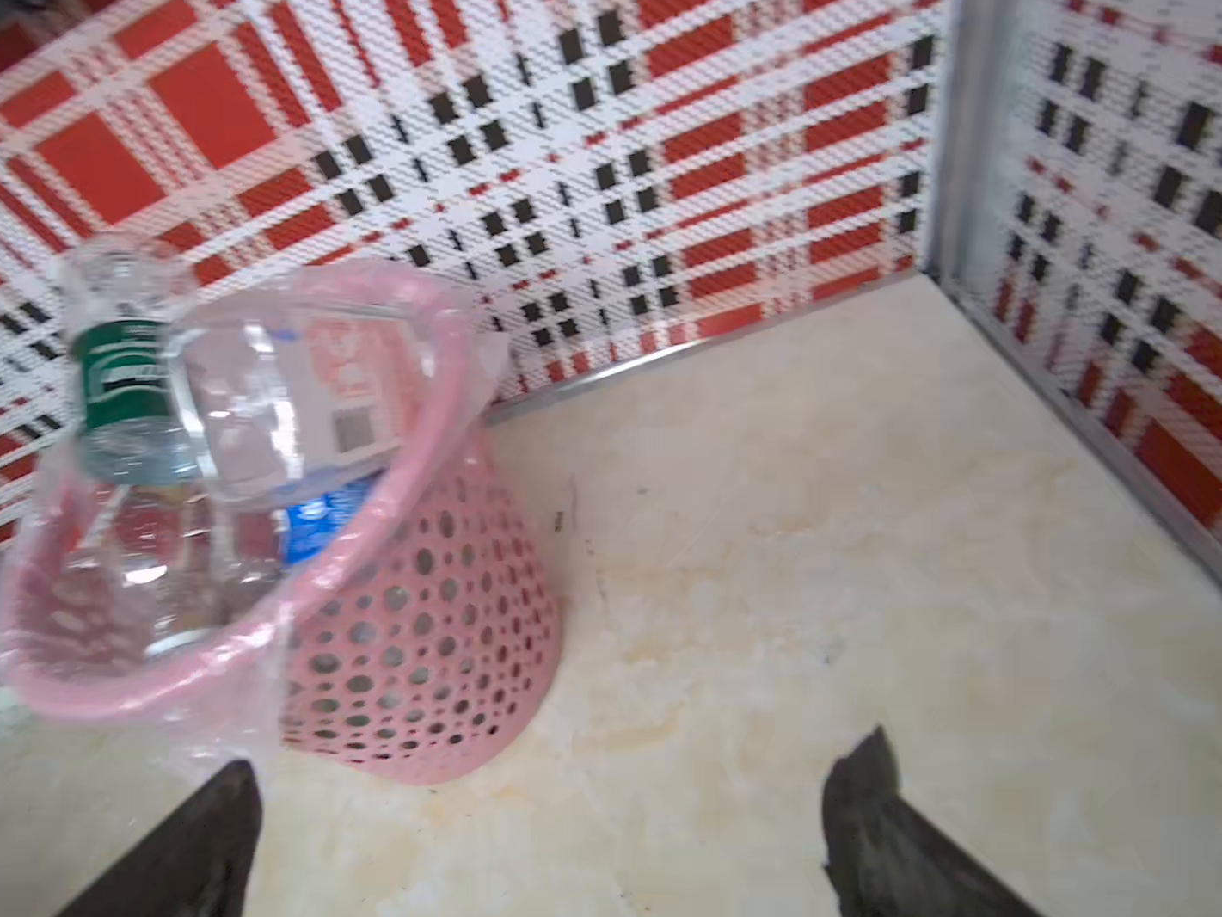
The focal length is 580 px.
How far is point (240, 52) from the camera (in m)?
0.424
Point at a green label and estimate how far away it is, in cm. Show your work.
Location: (117, 350)
Edges: (114, 322), (131, 418)
Size in pixels = sqrt((131 - 114)^2 + (418 - 322)^2) = 97 px
Actual size ≈ 4.8 cm
Distance from the camera = focal length * actual size / size in pixels = 580 * 4.8 / 97 = 28.7 cm
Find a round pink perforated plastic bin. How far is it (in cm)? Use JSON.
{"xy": [420, 622], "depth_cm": 28.2}
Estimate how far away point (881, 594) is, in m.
0.396
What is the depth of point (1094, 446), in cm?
41.2
